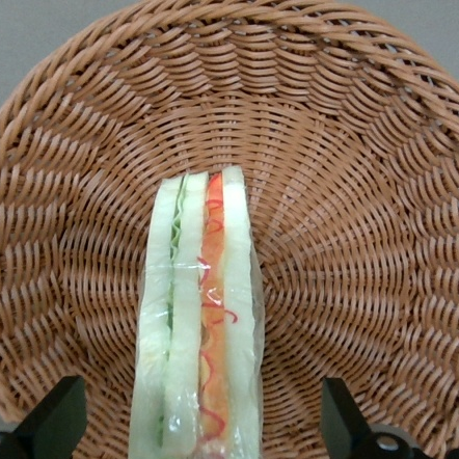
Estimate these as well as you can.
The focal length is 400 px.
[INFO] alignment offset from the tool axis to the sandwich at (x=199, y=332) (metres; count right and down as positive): 0.00, -0.02
